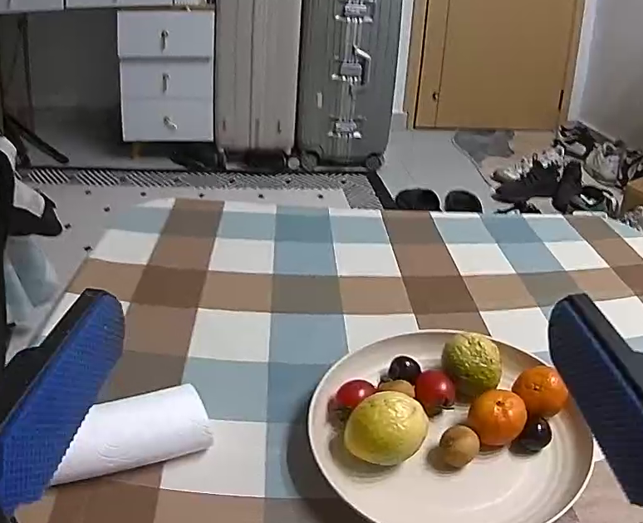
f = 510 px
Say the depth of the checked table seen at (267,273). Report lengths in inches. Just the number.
20.6
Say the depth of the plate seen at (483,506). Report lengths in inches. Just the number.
11.7
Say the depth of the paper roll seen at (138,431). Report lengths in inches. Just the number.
11.8
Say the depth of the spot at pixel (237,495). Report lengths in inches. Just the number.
12.0
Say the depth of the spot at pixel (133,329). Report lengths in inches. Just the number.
17.0
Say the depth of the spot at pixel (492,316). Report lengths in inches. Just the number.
18.8
